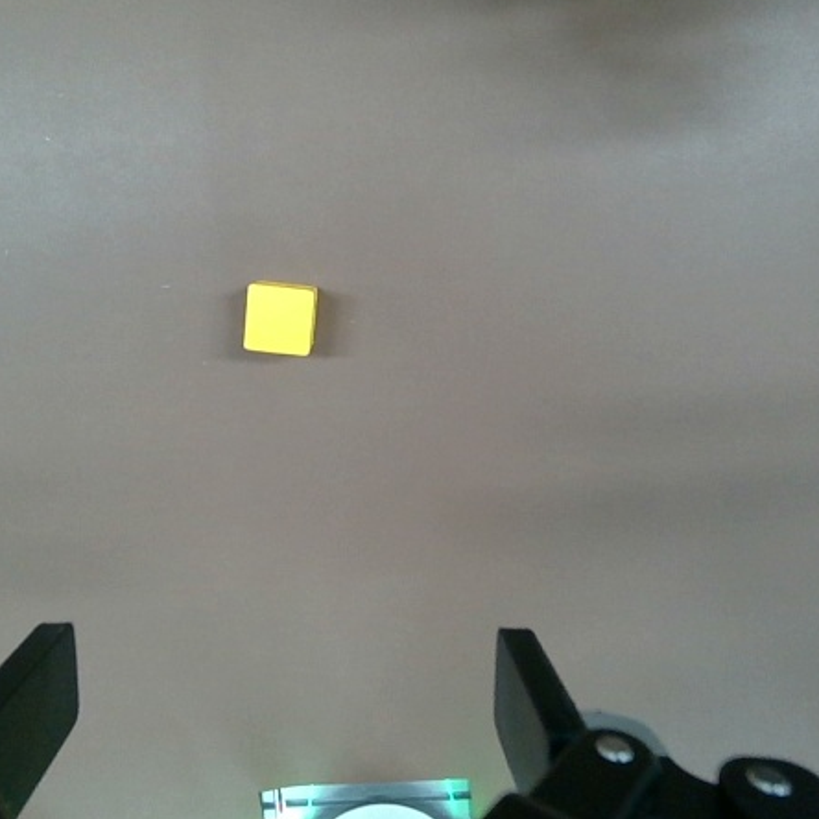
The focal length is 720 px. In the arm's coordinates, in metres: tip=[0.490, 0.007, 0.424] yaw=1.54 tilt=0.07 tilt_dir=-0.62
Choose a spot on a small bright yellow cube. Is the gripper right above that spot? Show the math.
Small bright yellow cube: at (281, 308)
Spot straight below the gripper: (340, 370)
Gap right in the image ≈ -0.042 m
Gap up in the image ≈ 0.054 m
Image right, in the arm's axes = (cos(yaw), sin(yaw)) = (cos(1.54), sin(1.54)) = (0.031, 1.000)
Image up, in the arm's axes = (-sin(yaw), cos(yaw)) = (-1.000, 0.031)
Move = gap right × image right + gap up × image up = -0.042 × (0.031, 1.000) + 0.054 × (-1.000, 0.031) = (-0.055, -0.040) m
Target = tip + move = (0.490, 0.007) + (-0.055, -0.040) = (0.435, -0.033) m
Distance to move = √((-0.055)² + (-0.040)²) = 0.068 m
Lined up (within 0.02 m)? 0.068 ≥ 0.02, so no
